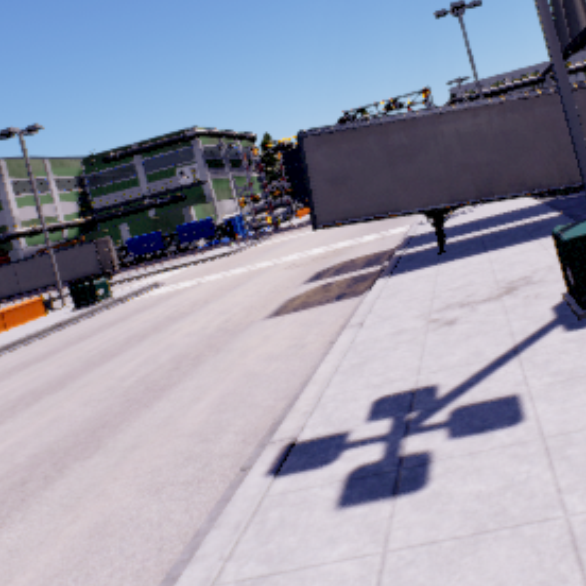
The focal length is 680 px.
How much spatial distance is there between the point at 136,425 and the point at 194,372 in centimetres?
274

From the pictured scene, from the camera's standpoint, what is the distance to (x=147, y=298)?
1352 inches

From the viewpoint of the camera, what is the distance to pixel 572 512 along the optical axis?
4.65 m

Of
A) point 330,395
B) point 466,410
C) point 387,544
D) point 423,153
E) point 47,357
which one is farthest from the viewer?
point 47,357

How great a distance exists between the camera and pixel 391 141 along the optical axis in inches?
719

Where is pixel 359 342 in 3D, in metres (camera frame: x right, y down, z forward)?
(1.12, 0.73, 11.18)

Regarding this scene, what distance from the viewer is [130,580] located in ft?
21.3

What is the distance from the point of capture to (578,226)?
30.2 ft

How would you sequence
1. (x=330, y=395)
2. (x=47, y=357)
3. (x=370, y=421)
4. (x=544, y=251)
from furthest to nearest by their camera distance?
1. (x=47, y=357)
2. (x=544, y=251)
3. (x=330, y=395)
4. (x=370, y=421)

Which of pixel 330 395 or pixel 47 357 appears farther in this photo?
pixel 47 357

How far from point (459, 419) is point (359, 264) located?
17216 millimetres

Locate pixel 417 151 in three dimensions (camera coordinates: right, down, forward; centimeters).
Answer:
(346, -393, 1815)

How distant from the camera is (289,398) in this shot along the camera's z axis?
10.1 meters

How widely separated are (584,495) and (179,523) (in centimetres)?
405

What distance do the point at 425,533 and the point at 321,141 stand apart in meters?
14.9

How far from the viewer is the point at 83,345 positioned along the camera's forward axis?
23345 millimetres

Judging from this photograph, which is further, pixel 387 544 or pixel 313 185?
pixel 313 185

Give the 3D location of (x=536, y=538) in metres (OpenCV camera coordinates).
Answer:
(1.58, 1.53, 4.53)

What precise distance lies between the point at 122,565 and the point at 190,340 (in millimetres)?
11379

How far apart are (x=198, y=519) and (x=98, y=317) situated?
998 inches

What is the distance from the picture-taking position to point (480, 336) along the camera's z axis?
30.9ft

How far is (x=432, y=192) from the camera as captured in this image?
18.3 metres

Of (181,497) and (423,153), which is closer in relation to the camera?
(181,497)
